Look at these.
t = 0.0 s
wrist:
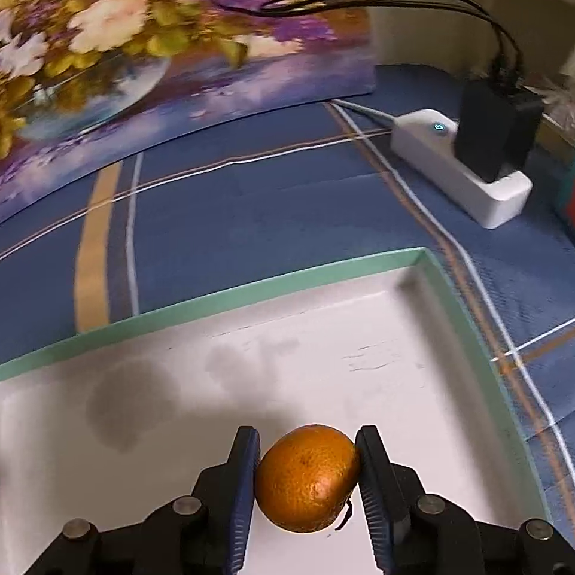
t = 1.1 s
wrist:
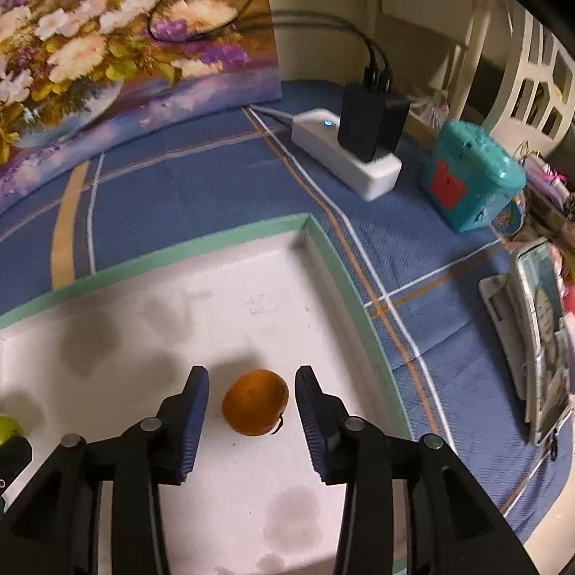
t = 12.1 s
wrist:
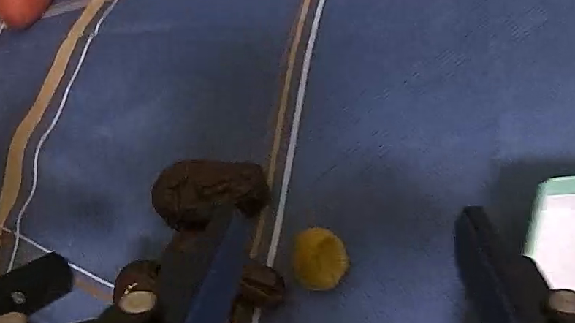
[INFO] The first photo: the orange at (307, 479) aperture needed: 29 mm
